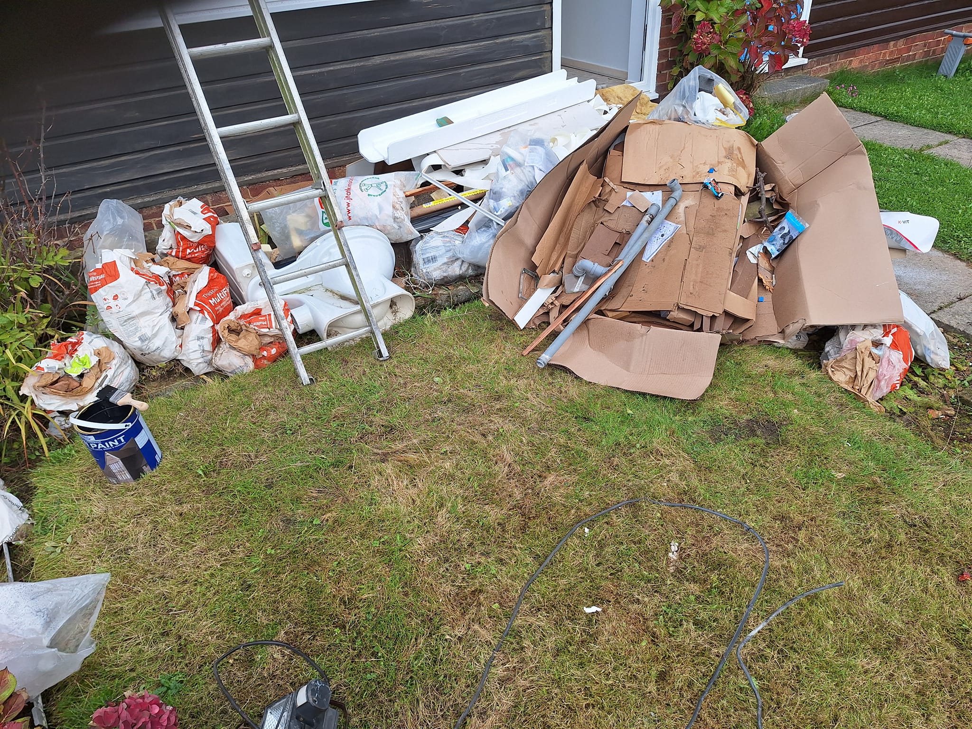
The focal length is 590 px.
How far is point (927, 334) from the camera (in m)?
2.883
